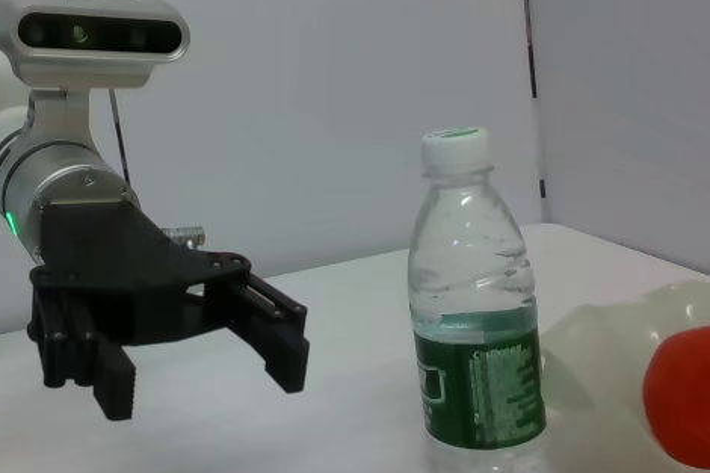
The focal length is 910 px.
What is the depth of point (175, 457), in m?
0.543
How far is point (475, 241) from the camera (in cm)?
43.0
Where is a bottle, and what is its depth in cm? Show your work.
Location: (470, 269)
Edge pixels: (412, 319), (534, 308)
Span in the image = sqrt((534 - 412)^2 + (319 - 308)^2) = 122 px
True span: about 5.7 cm
Depth = focal length * true span / span in the image = 910 * 5.7 / 122 = 42.5 cm
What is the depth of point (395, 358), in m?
0.641
